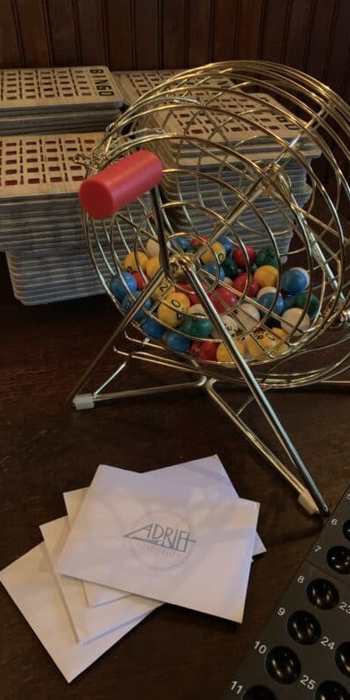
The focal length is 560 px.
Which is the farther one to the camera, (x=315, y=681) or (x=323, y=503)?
(x=323, y=503)

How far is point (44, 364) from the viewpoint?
66 centimetres

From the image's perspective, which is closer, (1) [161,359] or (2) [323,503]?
(2) [323,503]

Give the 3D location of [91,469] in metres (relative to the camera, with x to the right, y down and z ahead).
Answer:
(-0.08, 0.12, 0.55)

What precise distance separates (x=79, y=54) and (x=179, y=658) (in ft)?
2.73

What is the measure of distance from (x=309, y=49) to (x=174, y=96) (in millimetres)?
463

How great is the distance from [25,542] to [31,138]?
0.52 meters

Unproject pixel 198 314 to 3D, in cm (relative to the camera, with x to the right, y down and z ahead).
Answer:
(2, -4, 57)

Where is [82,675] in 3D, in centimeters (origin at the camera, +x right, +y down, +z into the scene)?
(-7, 24, 41)

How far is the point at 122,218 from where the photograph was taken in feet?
2.09

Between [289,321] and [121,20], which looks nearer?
[289,321]

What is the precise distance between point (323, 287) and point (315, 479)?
196 mm

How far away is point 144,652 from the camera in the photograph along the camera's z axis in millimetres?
422

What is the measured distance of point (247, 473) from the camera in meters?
0.55

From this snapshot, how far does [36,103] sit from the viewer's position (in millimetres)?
724

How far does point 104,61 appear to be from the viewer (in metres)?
0.88

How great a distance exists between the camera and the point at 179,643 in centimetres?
43

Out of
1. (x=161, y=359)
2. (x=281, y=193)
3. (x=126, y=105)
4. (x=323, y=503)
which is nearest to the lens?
(x=281, y=193)

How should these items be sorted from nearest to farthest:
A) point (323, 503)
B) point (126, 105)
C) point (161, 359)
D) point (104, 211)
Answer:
point (104, 211) < point (323, 503) < point (161, 359) < point (126, 105)

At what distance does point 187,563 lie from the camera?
0.47m

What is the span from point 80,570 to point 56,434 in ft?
0.53

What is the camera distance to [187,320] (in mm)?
569

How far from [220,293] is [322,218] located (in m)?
0.38
